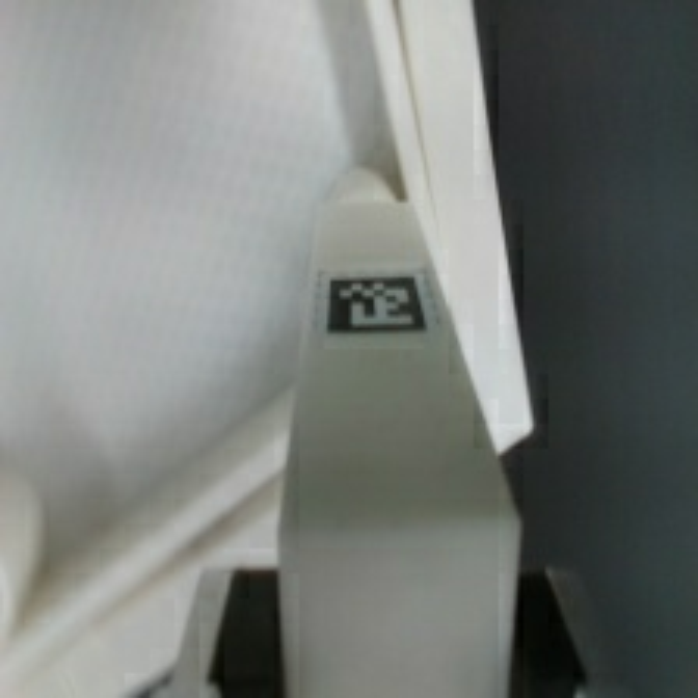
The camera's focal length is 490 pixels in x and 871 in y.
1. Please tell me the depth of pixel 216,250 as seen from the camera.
About 19.0cm.
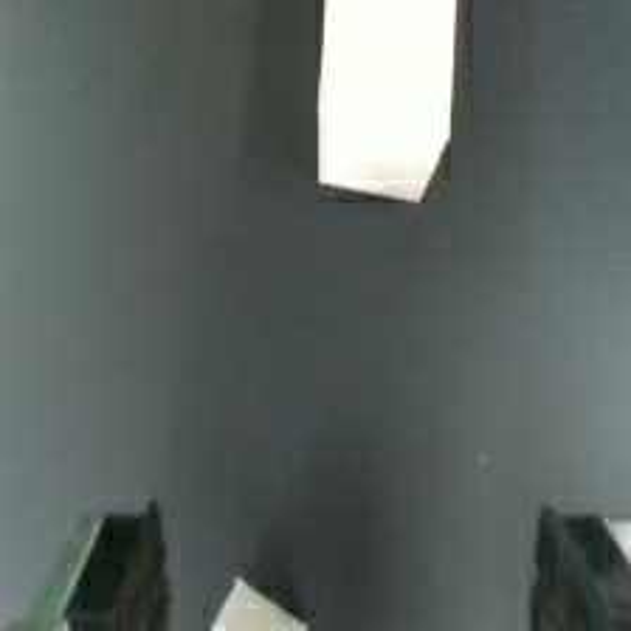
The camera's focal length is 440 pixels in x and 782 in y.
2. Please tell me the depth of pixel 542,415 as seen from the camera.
About 12.8cm.
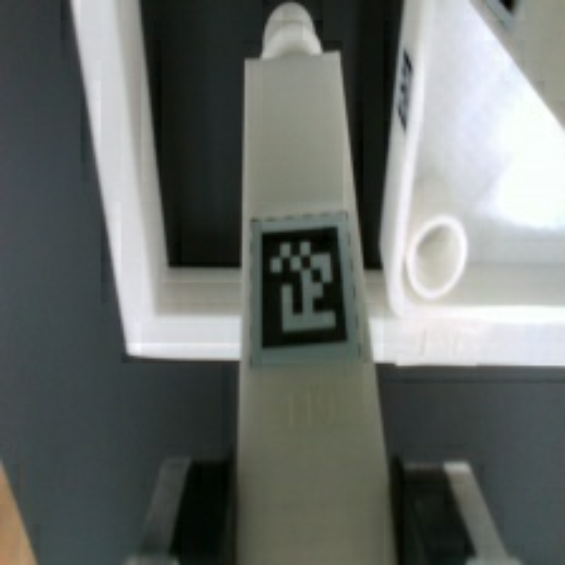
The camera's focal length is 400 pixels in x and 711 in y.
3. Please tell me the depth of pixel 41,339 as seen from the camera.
About 29.1cm.
